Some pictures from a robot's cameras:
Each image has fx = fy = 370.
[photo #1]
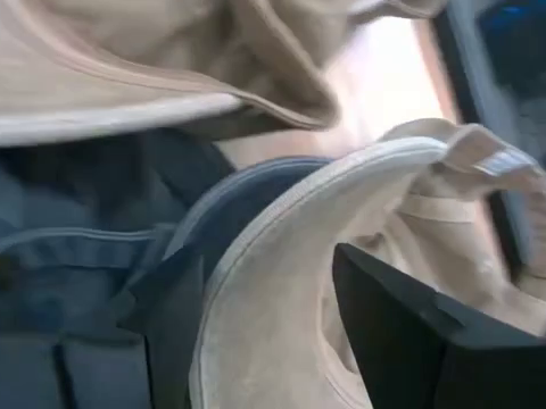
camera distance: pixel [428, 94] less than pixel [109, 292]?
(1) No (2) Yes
1
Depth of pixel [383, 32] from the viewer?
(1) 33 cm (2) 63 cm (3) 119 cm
1
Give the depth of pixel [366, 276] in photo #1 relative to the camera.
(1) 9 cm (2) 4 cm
1
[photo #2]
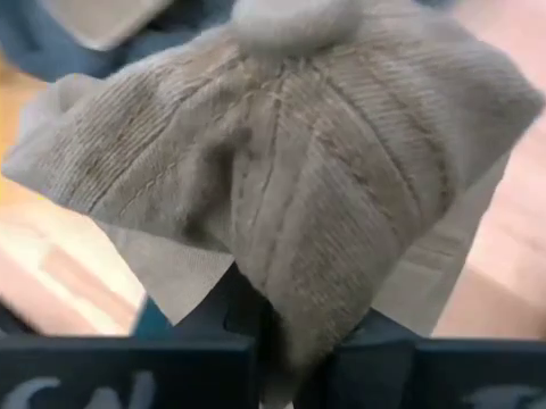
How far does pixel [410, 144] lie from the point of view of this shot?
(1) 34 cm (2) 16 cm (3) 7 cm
3
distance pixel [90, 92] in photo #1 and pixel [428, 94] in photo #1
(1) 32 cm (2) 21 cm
1
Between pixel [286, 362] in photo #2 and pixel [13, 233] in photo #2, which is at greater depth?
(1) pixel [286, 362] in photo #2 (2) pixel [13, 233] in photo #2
2
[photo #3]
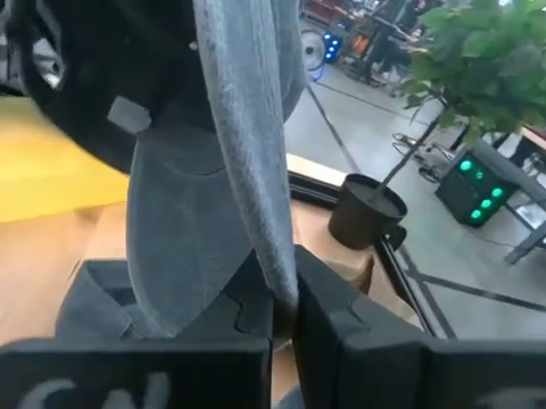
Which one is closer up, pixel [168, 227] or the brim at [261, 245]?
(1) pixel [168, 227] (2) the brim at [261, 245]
2
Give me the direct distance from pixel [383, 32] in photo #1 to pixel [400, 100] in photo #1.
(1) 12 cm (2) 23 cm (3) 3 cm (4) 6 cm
4
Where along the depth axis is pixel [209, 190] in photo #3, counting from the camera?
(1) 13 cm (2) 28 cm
1
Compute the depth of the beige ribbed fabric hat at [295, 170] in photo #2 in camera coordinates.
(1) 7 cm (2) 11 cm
1
